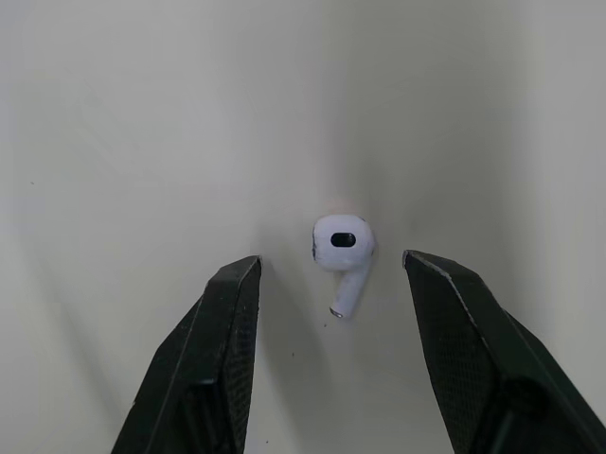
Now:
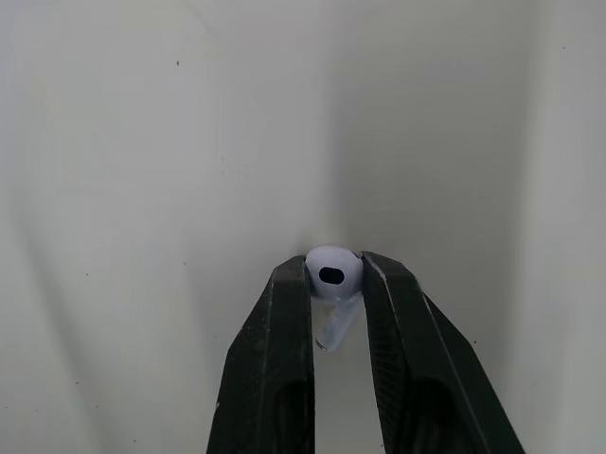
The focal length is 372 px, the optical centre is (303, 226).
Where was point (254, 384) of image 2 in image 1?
on the gripper
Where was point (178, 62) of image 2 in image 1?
out of view
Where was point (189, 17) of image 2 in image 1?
out of view
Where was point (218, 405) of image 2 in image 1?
on the gripper
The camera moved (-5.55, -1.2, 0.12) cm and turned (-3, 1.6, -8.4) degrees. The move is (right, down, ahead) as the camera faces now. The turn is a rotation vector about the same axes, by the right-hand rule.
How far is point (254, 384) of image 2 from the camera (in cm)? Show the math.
Match in image 1: it moves with the camera, so can't triangulate
Depth by eye ≈ 6.0 cm
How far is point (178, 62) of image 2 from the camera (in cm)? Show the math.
Match in image 1: out of view, so can't triangulate
Depth by eye ≈ 8.9 cm
